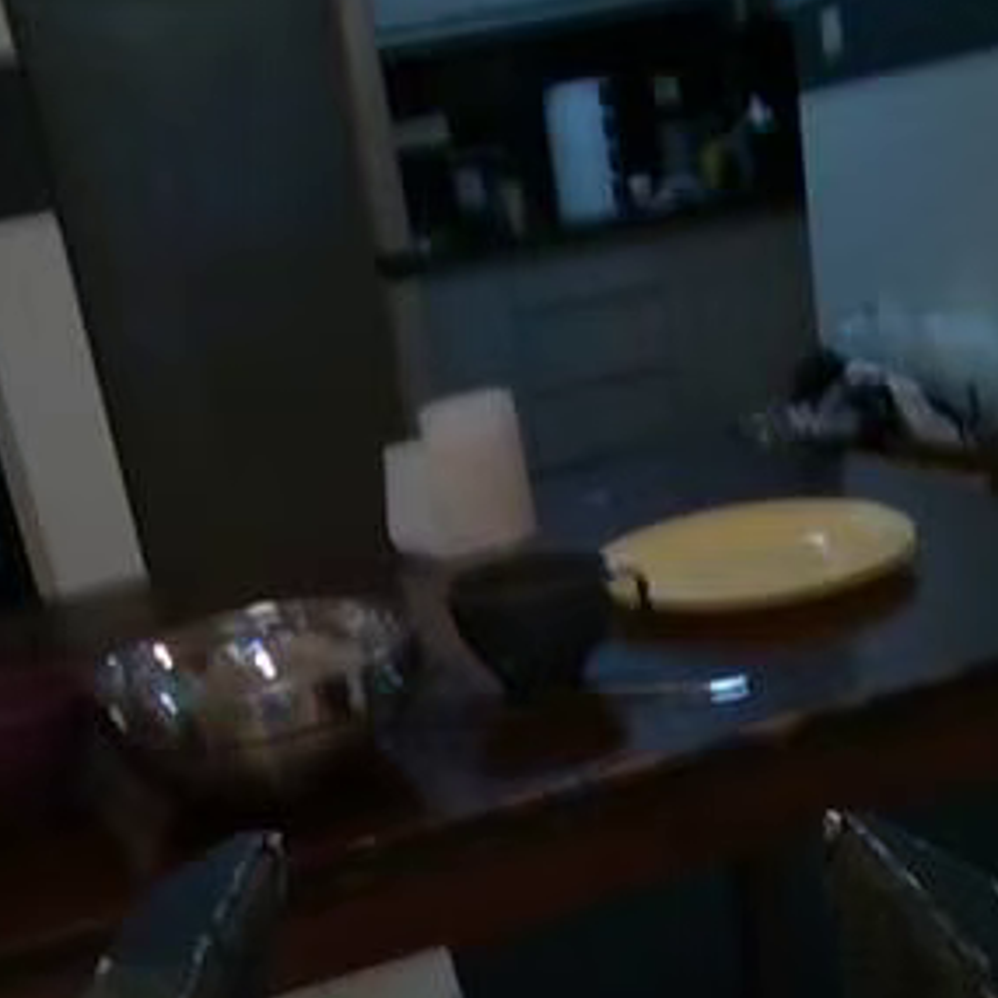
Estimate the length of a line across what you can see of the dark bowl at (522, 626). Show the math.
Physical size ≈ 8.0 cm
Edges: (468, 640), (614, 604)
Apparent size = √((614 − 468)² + (640 − 604)²) = 150 px
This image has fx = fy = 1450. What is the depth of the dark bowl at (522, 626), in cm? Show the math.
Depth = focal length × physical size ÷ apparent size = 1450 × 8.0 ÷ 150 = 77.3 cm
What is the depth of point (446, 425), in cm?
112.7
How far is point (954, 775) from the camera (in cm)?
71.9
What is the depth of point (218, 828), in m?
0.70
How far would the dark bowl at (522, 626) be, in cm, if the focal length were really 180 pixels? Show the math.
Depth = focal length × physical size ÷ apparent size = 180 × 8.0 ÷ 150 = 9.6 cm
